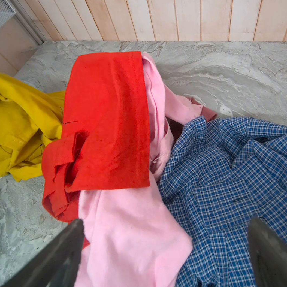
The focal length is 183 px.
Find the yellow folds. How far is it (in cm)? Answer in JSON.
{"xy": [9, 127], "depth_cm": 32.9}
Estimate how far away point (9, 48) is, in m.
0.65
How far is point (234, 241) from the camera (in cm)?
20.5
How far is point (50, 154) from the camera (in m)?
0.27
